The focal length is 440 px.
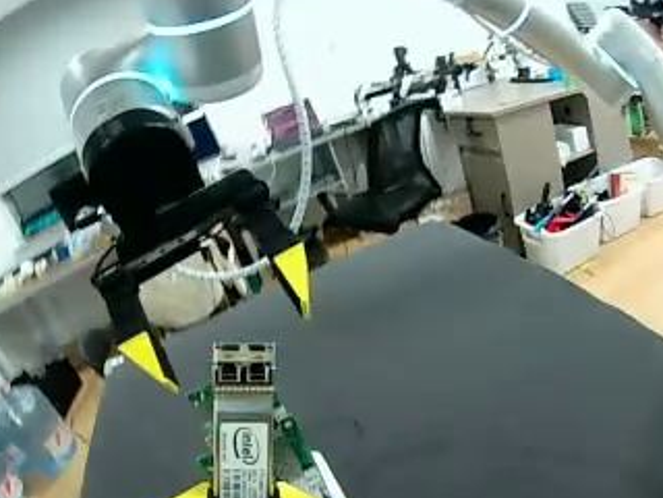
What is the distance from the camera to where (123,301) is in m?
0.25

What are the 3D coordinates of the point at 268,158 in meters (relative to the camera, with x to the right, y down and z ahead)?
(-0.363, -0.547, 2.574)

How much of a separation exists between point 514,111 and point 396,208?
0.77m

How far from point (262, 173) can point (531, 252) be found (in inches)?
63.36

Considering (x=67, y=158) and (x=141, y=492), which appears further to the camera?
(x=67, y=158)

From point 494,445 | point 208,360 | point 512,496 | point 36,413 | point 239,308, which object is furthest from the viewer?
point 36,413

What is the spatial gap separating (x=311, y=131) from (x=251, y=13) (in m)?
2.48

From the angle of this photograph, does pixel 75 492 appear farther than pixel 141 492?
Yes

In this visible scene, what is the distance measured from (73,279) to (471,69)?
2.99m

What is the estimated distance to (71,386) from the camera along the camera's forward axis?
2175 mm

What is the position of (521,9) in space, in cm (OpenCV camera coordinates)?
(30.9, -37.7, 56.1)

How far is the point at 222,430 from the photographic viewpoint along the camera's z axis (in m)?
0.09

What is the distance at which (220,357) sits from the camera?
0.345 feet

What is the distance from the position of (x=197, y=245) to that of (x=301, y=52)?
2.99m

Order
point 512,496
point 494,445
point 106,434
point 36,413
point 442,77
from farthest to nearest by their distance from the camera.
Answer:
point 442,77 → point 36,413 → point 106,434 → point 494,445 → point 512,496

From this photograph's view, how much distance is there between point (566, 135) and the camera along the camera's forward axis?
208.8 cm

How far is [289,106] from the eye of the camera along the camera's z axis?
280.4cm

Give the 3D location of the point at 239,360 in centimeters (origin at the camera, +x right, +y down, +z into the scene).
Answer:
(-2.3, 2.8, 10.6)

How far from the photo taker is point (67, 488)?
1.44m

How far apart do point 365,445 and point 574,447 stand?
7.97 inches

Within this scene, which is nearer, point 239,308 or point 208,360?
point 208,360

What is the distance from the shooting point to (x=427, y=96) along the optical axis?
84.88 inches

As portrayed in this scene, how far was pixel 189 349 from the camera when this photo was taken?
2.210 ft
